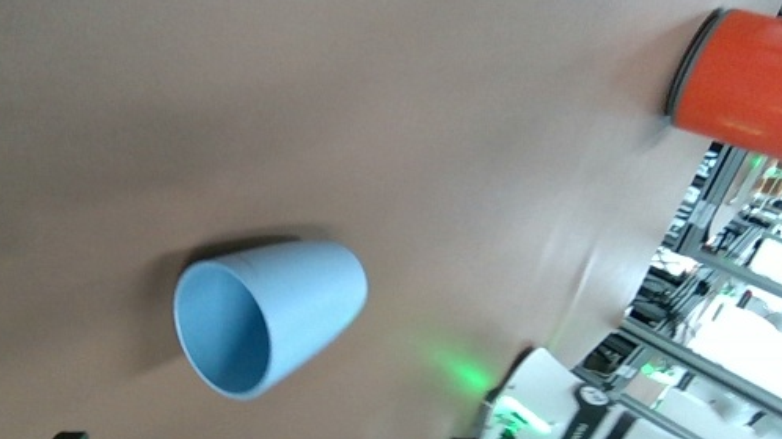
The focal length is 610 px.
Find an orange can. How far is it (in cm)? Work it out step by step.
Position in the image: (737, 90)
Endpoints: (731, 144), (763, 17)
Apparent span = √((763 − 731)² + (144 − 17)²) = 131 px
Real span ≈ 17.8 cm
Depth = focal length × real span ÷ apparent span = 610 × 17.8 ÷ 131 = 82.9 cm
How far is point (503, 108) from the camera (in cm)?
54.3
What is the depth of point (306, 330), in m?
0.336
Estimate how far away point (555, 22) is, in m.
0.540
